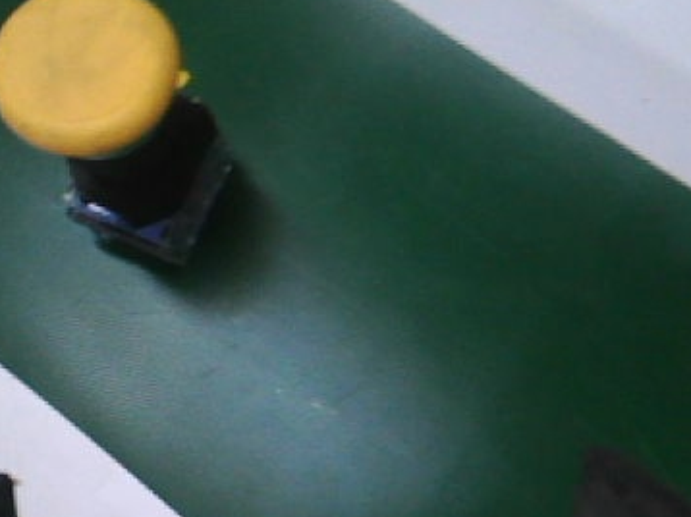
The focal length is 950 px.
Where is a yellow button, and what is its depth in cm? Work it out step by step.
Pixel: (83, 72)
Edge pixels: (18, 134), (151, 2)
Size in the image = √((151 - 18)² + (134 - 2)²) = 187 px
Actual size ≈ 3.7 cm
Distance from the camera = focal length × actual size / size in the image = 950 × 3.7 / 187 = 18.8 cm
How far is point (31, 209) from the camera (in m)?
0.261
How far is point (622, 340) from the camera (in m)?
0.239
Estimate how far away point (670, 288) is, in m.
0.242
